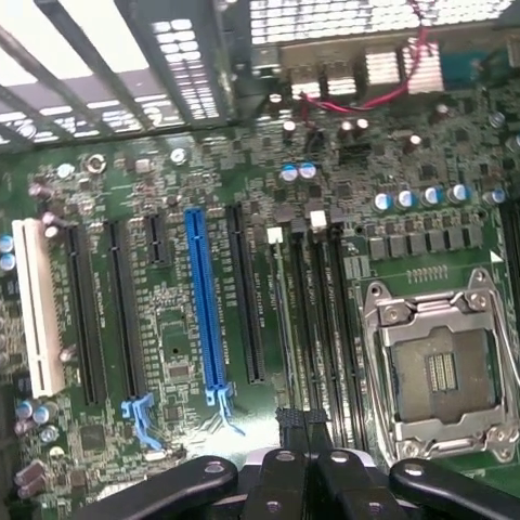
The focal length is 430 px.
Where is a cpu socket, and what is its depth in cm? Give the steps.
Pixel: (442, 376)
Edges: (436, 294), (456, 454)
Apparent size = sqrt((456 - 436)^2 + (454 - 294)^2) = 161 px
Physical size ≈ 8.3 cm
Depth = focal length * physical size / apparent size = 430 * 8.3 / 161 = 22.2 cm
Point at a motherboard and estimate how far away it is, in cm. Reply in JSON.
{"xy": [202, 282], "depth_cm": 21.2}
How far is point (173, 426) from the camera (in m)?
0.22
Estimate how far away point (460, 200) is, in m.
0.22
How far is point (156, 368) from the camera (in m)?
0.22
